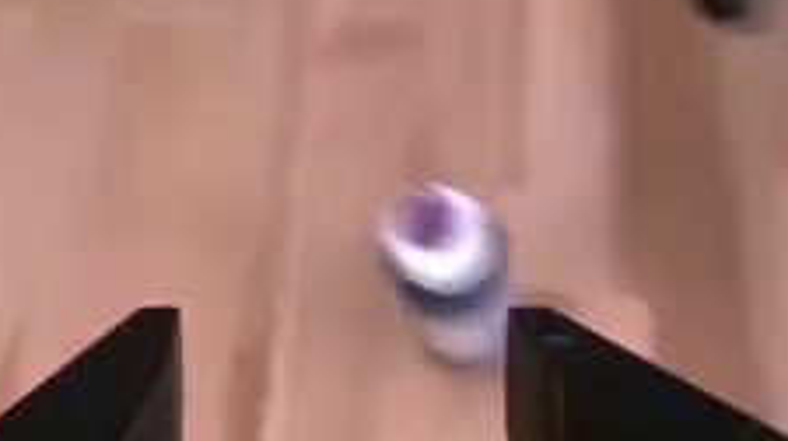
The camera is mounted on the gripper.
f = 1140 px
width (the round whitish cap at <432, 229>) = 1.2 inches
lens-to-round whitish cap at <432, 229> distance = 12.5 inches
